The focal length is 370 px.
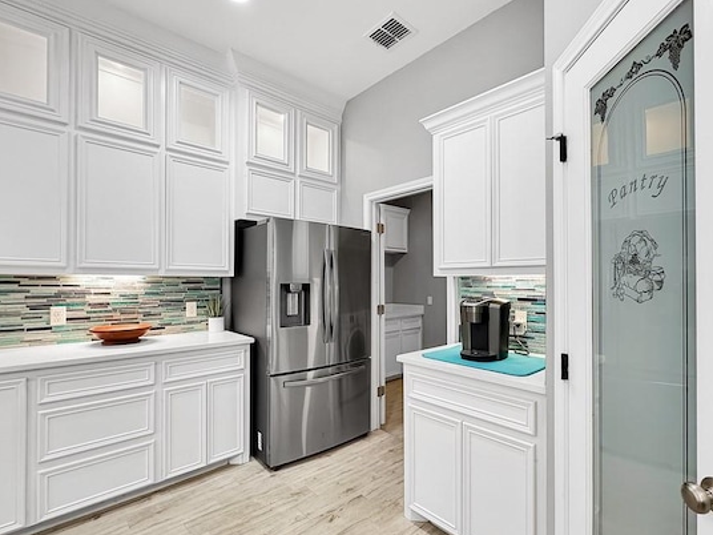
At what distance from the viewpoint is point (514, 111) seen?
6.30 ft

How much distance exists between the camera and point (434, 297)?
5.26m

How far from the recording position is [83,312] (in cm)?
278

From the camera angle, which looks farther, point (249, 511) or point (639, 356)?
point (249, 511)

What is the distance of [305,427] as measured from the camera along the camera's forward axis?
114 inches

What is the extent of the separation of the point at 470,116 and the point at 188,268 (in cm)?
229

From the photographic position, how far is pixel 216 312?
3.25m

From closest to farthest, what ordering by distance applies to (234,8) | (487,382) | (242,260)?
(487,382) < (234,8) < (242,260)

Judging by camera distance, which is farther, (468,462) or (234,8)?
(234,8)

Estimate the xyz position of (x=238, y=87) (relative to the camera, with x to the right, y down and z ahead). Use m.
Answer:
(-0.97, -1.50, 3.20)

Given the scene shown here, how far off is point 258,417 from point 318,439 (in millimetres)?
502

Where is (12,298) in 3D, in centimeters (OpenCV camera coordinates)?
(-219, 20, 253)

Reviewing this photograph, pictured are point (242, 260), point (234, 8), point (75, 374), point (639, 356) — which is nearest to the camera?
point (639, 356)

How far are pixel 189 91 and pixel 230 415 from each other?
2.53m

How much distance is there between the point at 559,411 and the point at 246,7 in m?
3.03

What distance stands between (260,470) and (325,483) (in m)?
0.54

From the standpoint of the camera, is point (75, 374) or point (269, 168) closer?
point (75, 374)

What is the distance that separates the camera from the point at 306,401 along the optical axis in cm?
291

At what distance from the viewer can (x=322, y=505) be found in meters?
2.31

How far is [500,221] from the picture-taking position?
1991 mm

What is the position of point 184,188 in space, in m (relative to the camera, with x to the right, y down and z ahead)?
(-1.31, -0.60, 2.96)

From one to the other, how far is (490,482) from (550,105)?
170 cm

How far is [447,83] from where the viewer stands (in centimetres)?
280
